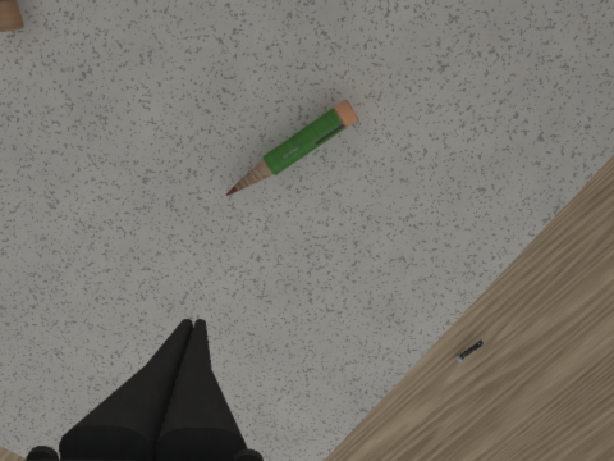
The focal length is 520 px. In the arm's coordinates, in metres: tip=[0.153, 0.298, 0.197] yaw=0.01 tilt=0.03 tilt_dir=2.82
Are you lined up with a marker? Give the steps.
Marker: pixel (299, 145)
Going straight down, the gripper lands at: (246, 169)
Offset right in the image ≈ 0.032 m
Offset up in the image ≈ 0.019 m
Image right, in the arm's axes = (cos(yaw), sin(yaw)) = (cos(0.01), sin(0.01)) = (1.000, 0.010)
Image up, in the arm's axes = (-sin(yaw), cos(yaw)) = (-0.010, 1.000)
Move = offset right · image right + offset up · image up = 0.032 · (1.000, 0.010) + 0.019 · (-0.010, 1.000) = (0.032, 0.019) m
Goal = tip + move = (0.153, 0.298) + (0.032, 0.019) = (0.185, 0.317) m
Length of the move = √(0.032² + 0.019²) = 0.037 m
Lined up (within 0.02 m)? 0.037 ≥ 0.02, so no
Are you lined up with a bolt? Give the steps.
Bolt: pixel (468, 351)
Going straight down, the gripper lands at: (246, 169)
Offset right in the image ≈ 0.154 m
Offset up in the image ≈ -0.126 m
Image right, in the arm's axes = (cos(yaw), sin(yaw)) = (cos(0.01), sin(0.01)) = (1.000, 0.010)
Image up, in the arm's axes = (-sin(yaw), cos(yaw)) = (-0.010, 1.000)
Move = offset right · image right + offset up · image up = 0.154 · (1.000, 0.010) + (-0.126) · (-0.010, 1.000) = (0.155, -0.124) m
Goal = tip + move = (0.153, 0.298) + (0.155, -0.124) = (0.308, 0.174) m
Length of the move = √(0.155² + (-0.124)²) = 0.198 m
Lined up (within 0.02 m)? 0.198 ≥ 0.02, so no
